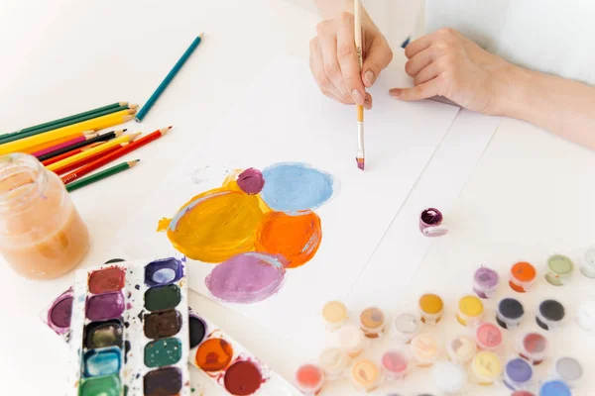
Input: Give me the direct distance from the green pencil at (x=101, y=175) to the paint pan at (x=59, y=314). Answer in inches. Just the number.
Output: 7.8
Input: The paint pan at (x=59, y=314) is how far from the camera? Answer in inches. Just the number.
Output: 38.8
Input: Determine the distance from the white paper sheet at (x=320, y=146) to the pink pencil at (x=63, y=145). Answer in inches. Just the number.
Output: 12.8
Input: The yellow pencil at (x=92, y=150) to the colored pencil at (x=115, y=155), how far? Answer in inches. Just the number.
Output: 1.2
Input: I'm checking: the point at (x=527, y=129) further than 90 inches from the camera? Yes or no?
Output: no
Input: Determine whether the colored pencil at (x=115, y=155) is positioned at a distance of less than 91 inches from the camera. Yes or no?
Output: yes
